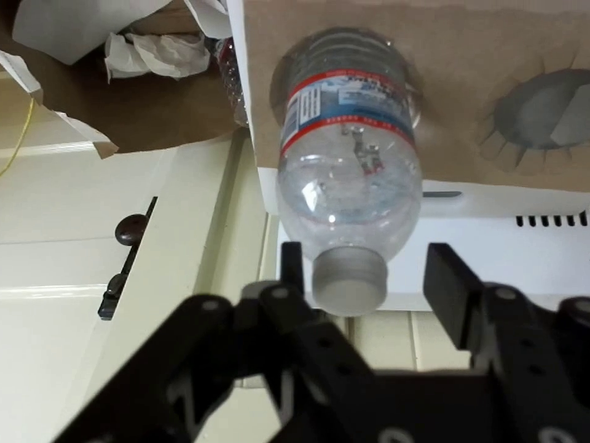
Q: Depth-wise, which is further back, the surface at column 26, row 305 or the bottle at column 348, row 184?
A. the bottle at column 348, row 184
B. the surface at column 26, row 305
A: B
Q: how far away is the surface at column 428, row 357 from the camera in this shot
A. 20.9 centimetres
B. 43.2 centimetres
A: B
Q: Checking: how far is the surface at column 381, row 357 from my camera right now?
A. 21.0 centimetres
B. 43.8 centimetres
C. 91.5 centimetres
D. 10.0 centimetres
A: B
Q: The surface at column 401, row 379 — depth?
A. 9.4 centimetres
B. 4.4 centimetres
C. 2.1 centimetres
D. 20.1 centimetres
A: A
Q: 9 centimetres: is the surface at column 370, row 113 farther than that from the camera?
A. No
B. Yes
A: B
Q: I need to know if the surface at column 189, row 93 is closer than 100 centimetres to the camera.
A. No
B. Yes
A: B
